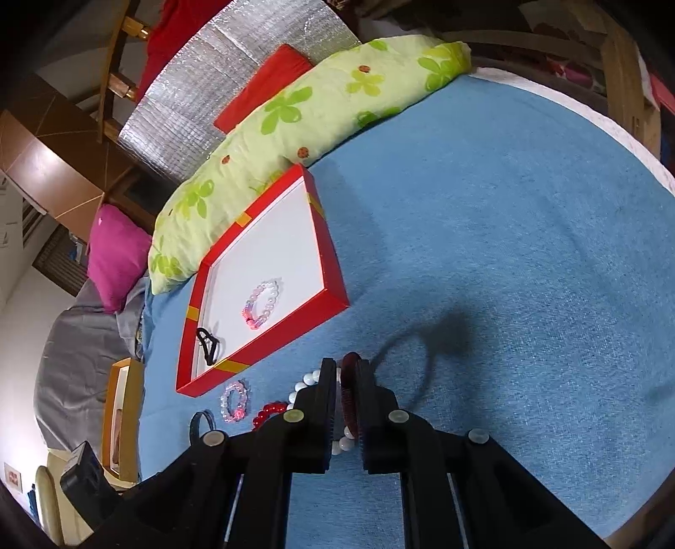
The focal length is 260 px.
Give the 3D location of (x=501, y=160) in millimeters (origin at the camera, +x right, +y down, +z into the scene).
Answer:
(144, -124, 177)

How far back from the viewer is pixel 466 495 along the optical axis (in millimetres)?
47

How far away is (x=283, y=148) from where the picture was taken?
1.131 ft

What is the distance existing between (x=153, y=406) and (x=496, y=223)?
0.651m

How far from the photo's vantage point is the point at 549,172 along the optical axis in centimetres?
14.4

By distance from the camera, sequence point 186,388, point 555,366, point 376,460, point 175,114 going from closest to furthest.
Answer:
point 376,460 < point 555,366 < point 186,388 < point 175,114

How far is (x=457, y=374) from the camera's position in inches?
5.34

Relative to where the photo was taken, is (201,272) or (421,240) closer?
(421,240)

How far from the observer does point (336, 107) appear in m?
0.310

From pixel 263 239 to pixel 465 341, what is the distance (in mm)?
301

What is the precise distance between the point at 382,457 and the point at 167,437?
0.453 meters

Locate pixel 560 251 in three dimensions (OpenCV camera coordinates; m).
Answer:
(0.142, -0.030, 0.122)

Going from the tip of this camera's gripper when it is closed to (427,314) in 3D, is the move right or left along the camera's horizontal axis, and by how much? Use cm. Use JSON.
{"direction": "right", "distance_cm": 5.5}

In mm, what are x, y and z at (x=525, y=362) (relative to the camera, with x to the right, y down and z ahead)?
(101, 36, 115)

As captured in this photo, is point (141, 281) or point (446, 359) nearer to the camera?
point (446, 359)

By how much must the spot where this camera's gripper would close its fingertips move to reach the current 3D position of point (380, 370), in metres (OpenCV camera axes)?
(0.024, 0.011, 0.037)

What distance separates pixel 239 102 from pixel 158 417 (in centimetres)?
97.7

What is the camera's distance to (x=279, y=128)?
331 millimetres

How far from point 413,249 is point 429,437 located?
0.156 meters

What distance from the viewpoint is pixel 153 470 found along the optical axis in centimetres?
33.1

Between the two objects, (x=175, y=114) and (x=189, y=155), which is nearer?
(x=175, y=114)

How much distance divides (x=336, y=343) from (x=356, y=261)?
0.076m

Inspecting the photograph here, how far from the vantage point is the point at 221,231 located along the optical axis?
444mm

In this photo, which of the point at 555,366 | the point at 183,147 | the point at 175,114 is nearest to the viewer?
the point at 555,366

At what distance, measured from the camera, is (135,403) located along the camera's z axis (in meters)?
0.502

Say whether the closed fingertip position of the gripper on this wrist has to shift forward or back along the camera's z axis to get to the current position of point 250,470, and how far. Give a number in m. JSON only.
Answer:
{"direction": "back", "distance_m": 0.078}

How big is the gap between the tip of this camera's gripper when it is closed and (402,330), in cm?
5.9
